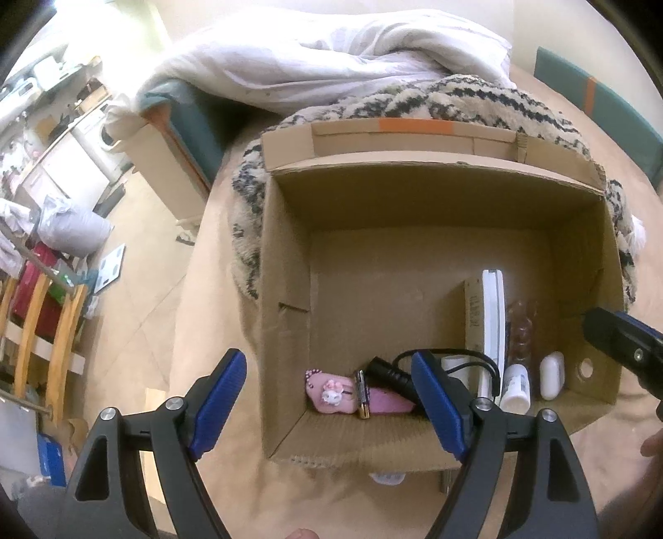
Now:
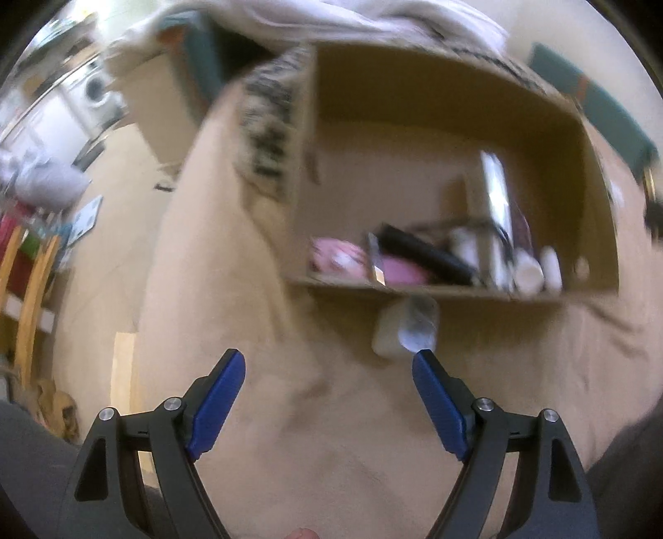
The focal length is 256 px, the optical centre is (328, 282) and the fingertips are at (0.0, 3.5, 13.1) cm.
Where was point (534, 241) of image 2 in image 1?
[535, 348]
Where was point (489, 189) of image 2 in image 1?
[485, 313]
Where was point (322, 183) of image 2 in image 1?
[311, 310]
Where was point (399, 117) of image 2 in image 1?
[391, 220]
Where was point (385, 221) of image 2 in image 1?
[374, 354]
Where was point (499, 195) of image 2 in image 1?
[495, 317]
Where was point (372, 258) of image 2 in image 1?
[359, 394]
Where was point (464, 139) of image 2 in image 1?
[465, 230]
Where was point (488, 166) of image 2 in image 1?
[486, 284]
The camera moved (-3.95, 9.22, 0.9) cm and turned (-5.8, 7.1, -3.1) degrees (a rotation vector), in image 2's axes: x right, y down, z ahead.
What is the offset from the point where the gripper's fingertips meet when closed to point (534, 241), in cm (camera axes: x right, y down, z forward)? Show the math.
In image 1: (535, 348)
Lens distortion: too large to triangulate
Depth ~ 21.0 cm
Right of the camera ~ 22.5 cm
Down from the camera ~ -4.5 cm
Offset = (right, down, depth) - fingertips = (22.5, -4.5, 21.0) - (0.0, 3.5, 13.1) = (22.5, -8.0, 7.9) cm
Between the fingers? no
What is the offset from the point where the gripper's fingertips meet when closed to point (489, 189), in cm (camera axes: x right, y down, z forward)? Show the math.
In image 1: (485, 313)
Lens distortion: too large to triangulate
Depth ~ 17.7 cm
Right of the camera ~ 13.7 cm
Down from the camera ~ -8.0 cm
Offset = (right, down, depth) - fingertips = (13.7, -8.0, 17.7) - (0.0, 3.5, 13.1) = (13.7, -11.5, 4.6) cm
Between the fingers? no
